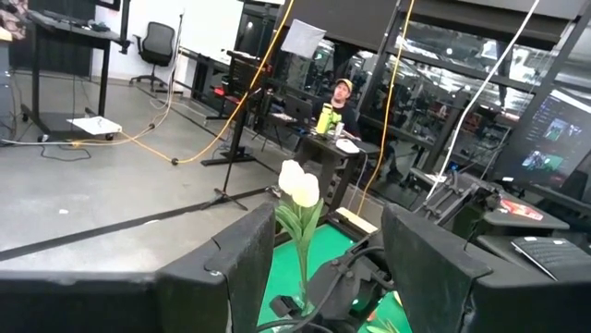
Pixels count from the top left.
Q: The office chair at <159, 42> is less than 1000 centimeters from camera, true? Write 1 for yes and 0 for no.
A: 1
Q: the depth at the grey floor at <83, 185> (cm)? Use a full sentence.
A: The grey floor at <83, 185> has a depth from the camera of 225.3 centimeters.
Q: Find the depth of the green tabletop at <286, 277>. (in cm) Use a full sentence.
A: From the viewpoint of this photo, the green tabletop at <286, 277> is 67.1 centimeters away.
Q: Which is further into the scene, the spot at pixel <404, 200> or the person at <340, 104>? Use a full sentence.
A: Of the spot at pixel <404, 200> and the person at <340, 104>, the more distant from the viewpoint is the spot at pixel <404, 200>.
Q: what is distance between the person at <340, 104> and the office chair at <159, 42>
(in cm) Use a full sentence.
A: In the real scene, the person at <340, 104> and the office chair at <159, 42> are separated by 352.9 centimeters, point to point.
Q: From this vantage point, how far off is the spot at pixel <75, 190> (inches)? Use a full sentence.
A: In this image, the depth of the spot at pixel <75, 190> is roughly 85.3 inches.
